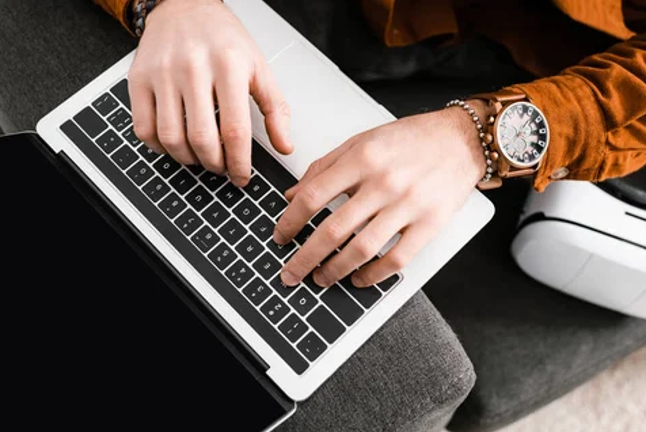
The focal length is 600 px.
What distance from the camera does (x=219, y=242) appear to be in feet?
2.08

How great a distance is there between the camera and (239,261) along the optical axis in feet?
2.06

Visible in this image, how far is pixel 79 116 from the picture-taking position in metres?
0.69

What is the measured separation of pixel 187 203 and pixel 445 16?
47cm

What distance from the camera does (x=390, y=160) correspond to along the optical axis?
2.03ft

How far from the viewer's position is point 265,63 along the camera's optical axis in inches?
25.9

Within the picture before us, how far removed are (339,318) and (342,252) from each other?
70mm

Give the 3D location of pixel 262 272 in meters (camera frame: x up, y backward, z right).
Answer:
(-0.06, -0.62, -0.06)

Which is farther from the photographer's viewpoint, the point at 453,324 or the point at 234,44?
the point at 453,324

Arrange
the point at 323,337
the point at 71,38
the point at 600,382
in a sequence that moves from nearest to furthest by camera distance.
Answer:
the point at 323,337
the point at 71,38
the point at 600,382

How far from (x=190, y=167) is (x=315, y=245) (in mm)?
179

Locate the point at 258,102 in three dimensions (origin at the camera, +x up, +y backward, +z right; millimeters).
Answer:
(121, -644, -69)

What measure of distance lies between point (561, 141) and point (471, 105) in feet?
0.36

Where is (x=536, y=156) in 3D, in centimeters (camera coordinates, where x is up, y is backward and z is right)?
(7, -67, 24)

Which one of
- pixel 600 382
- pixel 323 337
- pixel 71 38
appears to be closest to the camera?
pixel 323 337

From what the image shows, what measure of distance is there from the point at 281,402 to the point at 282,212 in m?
0.19

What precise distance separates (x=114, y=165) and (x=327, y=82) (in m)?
0.26

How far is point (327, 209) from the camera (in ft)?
2.10

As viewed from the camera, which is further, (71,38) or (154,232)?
(71,38)

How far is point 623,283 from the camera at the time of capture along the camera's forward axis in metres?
0.82

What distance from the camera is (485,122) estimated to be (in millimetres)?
693

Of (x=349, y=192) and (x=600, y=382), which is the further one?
(x=600, y=382)

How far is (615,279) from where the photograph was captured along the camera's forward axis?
81 cm
